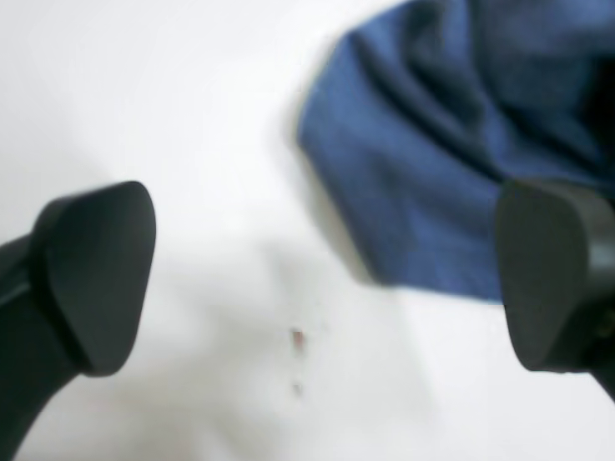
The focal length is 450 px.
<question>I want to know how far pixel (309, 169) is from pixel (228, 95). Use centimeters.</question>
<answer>My estimate is 5.1 centimeters.</answer>
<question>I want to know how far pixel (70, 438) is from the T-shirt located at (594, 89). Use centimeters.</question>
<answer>My estimate is 26.0 centimeters.</answer>
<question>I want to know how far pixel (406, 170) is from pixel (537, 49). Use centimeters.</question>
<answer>My estimate is 7.5 centimeters.</answer>
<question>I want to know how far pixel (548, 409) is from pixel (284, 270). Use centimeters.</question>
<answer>My estimate is 11.6 centimeters.</answer>
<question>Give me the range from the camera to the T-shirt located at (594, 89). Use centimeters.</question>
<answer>18.9 centimeters, roughly.</answer>
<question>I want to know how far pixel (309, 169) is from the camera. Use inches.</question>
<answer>Maybe 7.8 inches.</answer>
